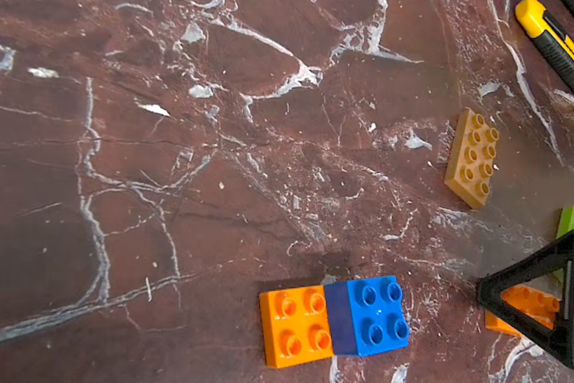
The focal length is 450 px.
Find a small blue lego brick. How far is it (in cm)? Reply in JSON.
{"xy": [366, 304], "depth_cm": 20.5}
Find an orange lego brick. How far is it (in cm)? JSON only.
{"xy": [294, 310], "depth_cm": 20.8}
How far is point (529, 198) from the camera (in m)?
0.36
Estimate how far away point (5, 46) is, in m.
0.19
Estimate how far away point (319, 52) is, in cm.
28.3
